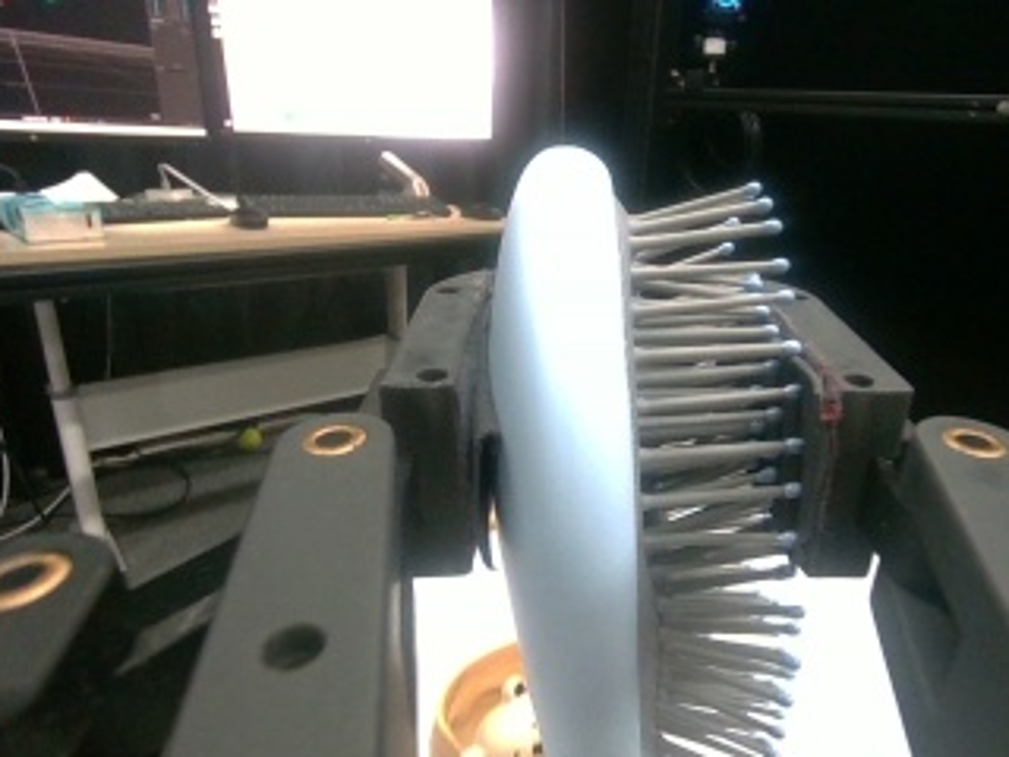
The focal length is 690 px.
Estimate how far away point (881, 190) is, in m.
1.222
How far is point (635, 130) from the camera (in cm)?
148.3
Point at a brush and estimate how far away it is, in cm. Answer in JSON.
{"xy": [670, 389], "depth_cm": 9.8}
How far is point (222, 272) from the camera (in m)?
1.017
